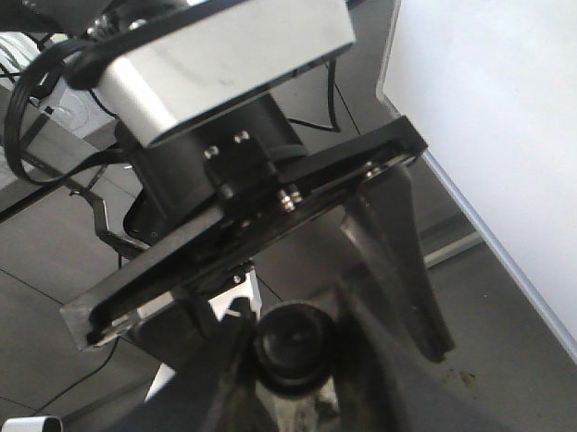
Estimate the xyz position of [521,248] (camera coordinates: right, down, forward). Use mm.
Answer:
(256, 35, 505)

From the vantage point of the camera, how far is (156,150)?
18.4 cm

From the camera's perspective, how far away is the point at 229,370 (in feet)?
0.253

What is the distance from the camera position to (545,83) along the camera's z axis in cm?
43.6

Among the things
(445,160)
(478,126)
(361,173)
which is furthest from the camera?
(445,160)

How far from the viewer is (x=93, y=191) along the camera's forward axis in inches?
19.12

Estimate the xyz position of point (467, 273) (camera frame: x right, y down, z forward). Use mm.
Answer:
(493, 158, 1270)

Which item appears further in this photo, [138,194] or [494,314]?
[494,314]

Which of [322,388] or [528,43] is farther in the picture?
[528,43]

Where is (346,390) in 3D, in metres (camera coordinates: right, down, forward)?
(0.009, 0.028, 0.074)

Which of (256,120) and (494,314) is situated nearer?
(256,120)

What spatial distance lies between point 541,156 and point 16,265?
101.5 cm

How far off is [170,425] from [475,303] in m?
1.271

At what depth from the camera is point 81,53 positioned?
118mm

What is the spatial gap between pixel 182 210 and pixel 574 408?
1116 millimetres

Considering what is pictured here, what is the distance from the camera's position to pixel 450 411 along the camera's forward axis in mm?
65

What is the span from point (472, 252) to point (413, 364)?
132.4 centimetres

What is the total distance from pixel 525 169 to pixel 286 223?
15.30 inches

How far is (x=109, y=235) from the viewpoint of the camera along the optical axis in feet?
1.599

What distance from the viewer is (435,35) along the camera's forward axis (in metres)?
0.600

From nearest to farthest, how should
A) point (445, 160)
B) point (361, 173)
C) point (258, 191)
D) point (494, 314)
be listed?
point (258, 191)
point (361, 173)
point (445, 160)
point (494, 314)

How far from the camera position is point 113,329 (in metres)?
0.181

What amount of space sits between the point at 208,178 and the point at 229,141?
16 mm
